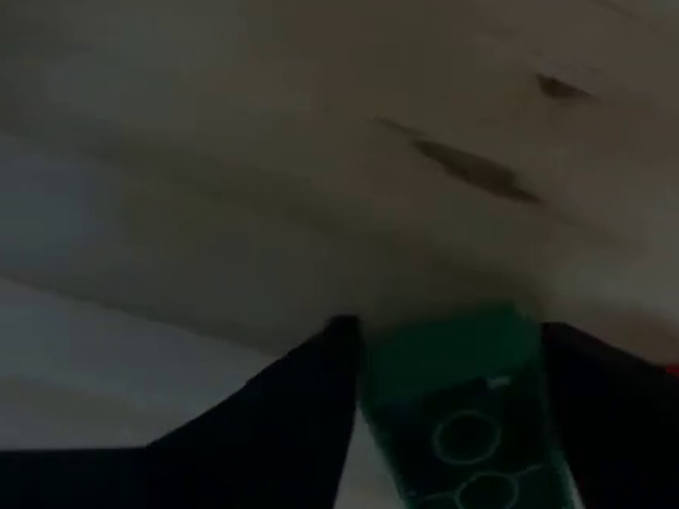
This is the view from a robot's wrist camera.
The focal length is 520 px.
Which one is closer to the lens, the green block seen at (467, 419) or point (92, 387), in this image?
The green block seen at (467, 419), I think.

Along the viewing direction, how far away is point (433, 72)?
8.5 cm or so.

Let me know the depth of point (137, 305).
I'd estimate 10.3 cm.

